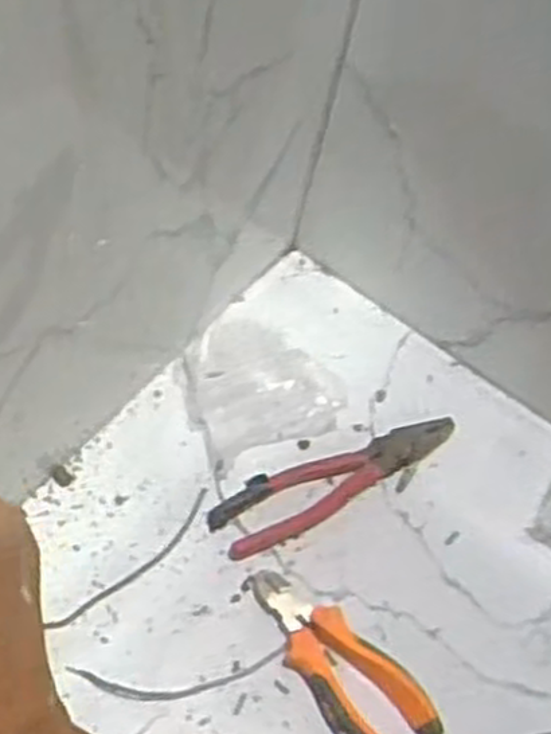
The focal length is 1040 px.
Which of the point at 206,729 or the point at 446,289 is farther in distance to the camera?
the point at 446,289

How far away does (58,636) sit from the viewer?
0.674 metres

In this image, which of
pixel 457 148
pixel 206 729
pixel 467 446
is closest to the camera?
pixel 206 729

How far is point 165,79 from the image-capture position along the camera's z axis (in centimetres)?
53.4

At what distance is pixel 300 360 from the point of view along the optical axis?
30.84 inches

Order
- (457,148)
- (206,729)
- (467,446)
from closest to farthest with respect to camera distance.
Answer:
1. (206,729)
2. (457,148)
3. (467,446)

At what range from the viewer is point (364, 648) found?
0.695 meters

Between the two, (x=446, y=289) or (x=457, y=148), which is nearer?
(x=457, y=148)

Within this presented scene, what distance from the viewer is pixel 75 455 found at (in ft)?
2.472

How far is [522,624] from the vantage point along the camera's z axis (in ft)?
2.427

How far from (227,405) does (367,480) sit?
0.386ft

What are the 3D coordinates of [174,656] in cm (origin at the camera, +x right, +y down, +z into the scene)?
(-6.8, 19.4, 67.9)

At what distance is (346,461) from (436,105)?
0.255m

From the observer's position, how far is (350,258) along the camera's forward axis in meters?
0.856

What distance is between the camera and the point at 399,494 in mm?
778

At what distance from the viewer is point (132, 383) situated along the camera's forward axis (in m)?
0.793

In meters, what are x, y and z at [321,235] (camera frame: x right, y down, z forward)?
(0.035, -0.104, 0.857)

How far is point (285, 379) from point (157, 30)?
0.337 meters

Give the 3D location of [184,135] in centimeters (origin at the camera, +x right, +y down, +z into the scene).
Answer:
(-5.2, -12.9, 58.9)

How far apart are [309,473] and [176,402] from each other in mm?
115

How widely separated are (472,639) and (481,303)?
0.807 feet

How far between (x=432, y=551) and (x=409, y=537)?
0.063ft
